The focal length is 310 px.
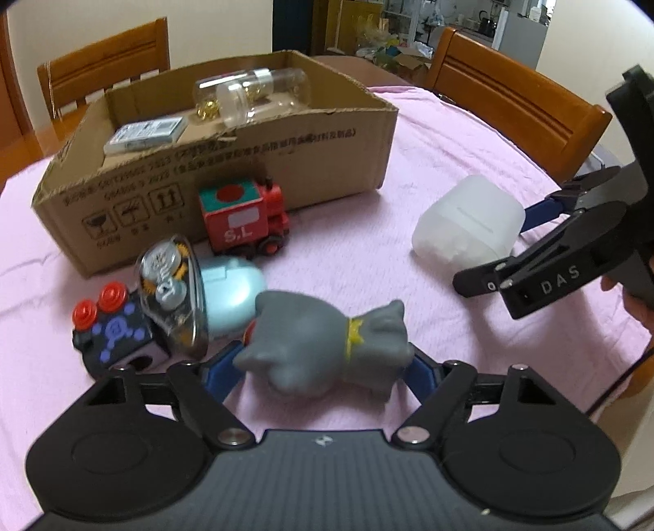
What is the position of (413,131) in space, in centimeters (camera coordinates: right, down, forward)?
(10.9, -17.4, 33.0)

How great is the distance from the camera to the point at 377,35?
2828 mm

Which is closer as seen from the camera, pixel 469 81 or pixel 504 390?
pixel 504 390

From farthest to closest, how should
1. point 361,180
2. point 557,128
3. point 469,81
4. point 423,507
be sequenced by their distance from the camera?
point 469,81 > point 557,128 > point 361,180 > point 423,507

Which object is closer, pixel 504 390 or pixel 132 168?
pixel 504 390

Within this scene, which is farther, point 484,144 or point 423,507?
point 484,144

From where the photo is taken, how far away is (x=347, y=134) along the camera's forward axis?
0.616 ft

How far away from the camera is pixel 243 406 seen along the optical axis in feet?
0.47

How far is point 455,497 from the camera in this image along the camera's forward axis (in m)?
0.04

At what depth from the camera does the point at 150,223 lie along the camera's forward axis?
17.2 centimetres

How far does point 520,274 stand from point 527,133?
1.458ft

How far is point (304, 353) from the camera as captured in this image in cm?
11.9

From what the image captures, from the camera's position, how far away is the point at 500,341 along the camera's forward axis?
17.4 centimetres

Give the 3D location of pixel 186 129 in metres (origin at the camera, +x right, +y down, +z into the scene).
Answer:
(-0.153, -0.162, 0.287)

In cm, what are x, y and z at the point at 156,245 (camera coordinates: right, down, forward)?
(-10.0, -1.8, 16.2)

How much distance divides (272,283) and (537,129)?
0.50m

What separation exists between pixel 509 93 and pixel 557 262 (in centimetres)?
49.8

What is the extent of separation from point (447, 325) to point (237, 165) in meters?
0.16

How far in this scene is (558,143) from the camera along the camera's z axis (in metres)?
0.34

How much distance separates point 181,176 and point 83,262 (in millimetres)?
96

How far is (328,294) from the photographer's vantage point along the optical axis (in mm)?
187

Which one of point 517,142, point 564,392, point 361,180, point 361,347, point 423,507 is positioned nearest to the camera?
point 423,507

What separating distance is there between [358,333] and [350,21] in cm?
401.0
